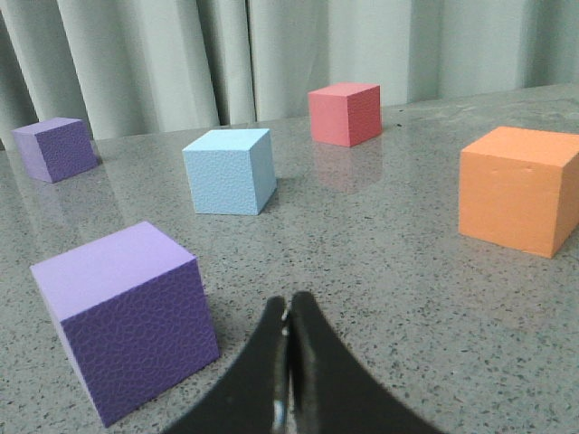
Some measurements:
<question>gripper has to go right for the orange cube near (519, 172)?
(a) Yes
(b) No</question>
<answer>a</answer>
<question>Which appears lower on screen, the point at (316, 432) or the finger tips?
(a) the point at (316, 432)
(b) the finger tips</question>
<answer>a</answer>
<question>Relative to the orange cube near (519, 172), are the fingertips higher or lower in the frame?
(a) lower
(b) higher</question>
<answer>a</answer>
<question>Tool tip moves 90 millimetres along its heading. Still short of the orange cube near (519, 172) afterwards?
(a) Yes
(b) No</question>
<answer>a</answer>
